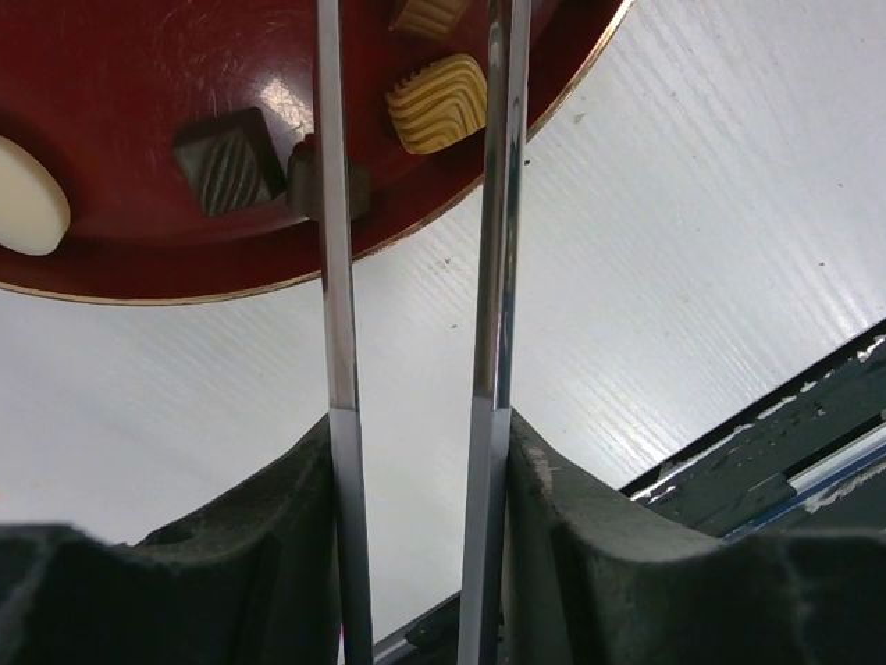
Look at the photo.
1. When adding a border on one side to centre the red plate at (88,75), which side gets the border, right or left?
left
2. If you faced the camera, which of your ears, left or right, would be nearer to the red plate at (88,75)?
right
